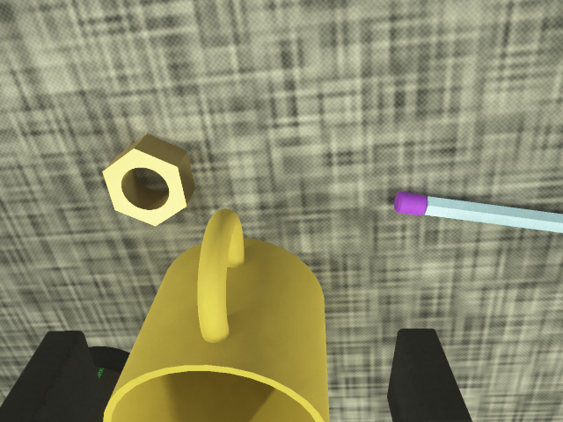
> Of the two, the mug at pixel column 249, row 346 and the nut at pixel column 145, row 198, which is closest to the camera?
The mug
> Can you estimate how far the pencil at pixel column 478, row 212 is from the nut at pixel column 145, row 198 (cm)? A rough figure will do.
15 cm
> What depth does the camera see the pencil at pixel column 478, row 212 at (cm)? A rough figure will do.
19 cm
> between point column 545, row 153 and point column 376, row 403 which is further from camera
Point column 376, row 403
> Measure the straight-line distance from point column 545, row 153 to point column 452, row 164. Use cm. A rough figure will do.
4 cm
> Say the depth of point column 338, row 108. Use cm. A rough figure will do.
18 cm
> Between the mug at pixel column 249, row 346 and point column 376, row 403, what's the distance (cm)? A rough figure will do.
15 cm
